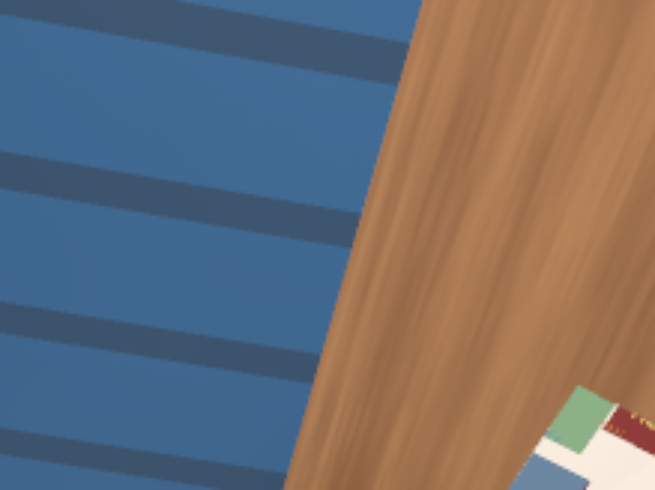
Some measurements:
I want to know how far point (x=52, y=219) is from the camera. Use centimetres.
20.4 centimetres
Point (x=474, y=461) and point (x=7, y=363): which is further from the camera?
point (x=7, y=363)
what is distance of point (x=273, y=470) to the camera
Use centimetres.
20.8 centimetres
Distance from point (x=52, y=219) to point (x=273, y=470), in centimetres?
9.4 centimetres
